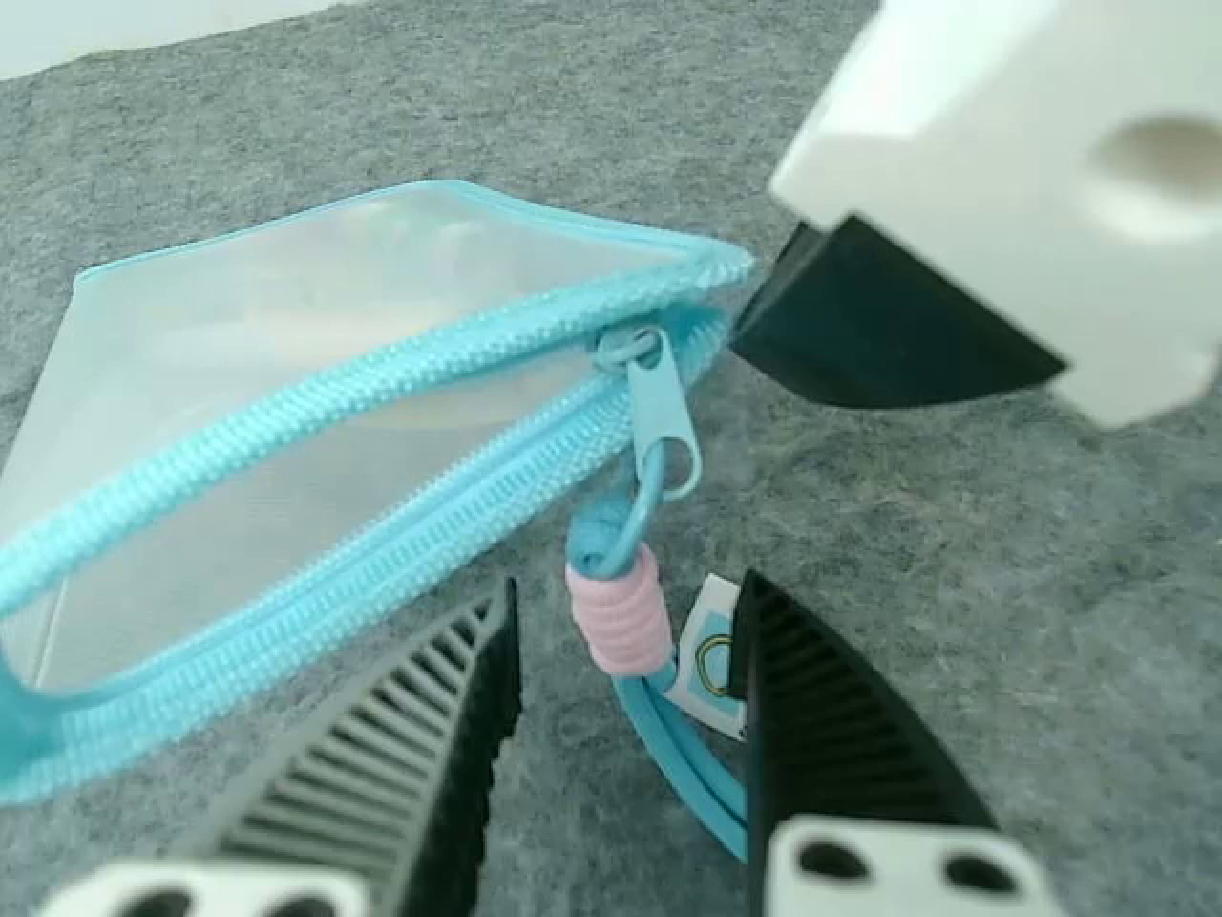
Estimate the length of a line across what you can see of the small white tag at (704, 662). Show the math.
Actual span ≈ 3.3 cm
Endpoints: (704, 583), (704, 723)
Span in pixels = 723 - 583 = 140 px
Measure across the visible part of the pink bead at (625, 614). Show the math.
Actual span ≈ 1.4 cm
Endpoints: (579, 625), (664, 606)
Span in pixels = √((664 - 579)² + (625 - 606)²) = 87 px
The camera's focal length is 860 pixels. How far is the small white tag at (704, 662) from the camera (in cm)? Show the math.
Distance from the camera = focal length × actual span / span in pixels = 860 × 3.3 / 140 = 20.3 cm
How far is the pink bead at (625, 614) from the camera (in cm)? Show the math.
Distance from the camera = focal length × actual span / span in pixels = 860 × 1.4 / 87 = 13.8 cm
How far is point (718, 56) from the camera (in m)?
0.338
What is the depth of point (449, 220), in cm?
27.9
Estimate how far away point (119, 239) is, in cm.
30.5
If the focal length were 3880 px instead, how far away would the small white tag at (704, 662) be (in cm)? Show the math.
Distance from the camera = focal length × actual span / span in pixels = 3880 × 3.3 / 140 = 91.5 cm
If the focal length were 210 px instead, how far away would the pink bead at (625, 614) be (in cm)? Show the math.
Distance from the camera = focal length × actual span / span in pixels = 210 × 1.4 / 87 = 3.4 cm
